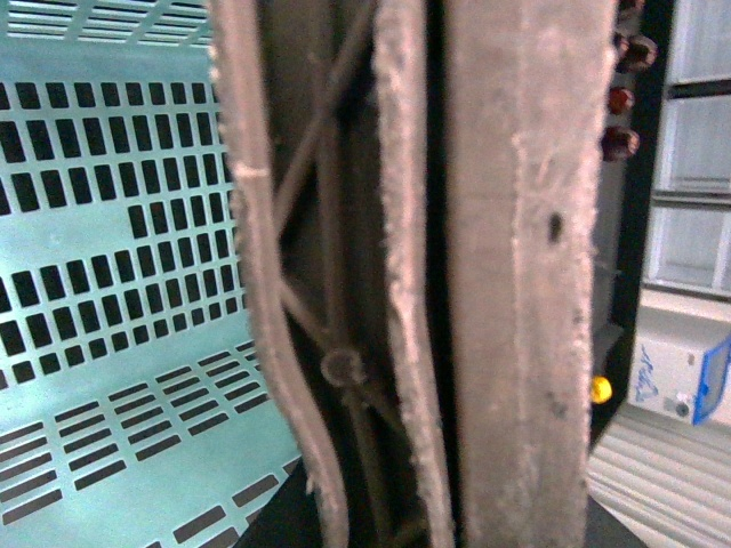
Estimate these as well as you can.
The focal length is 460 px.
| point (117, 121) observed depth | 0.14 m. |
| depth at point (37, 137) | 0.12 m. |
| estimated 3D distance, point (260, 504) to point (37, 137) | 0.11 m. |
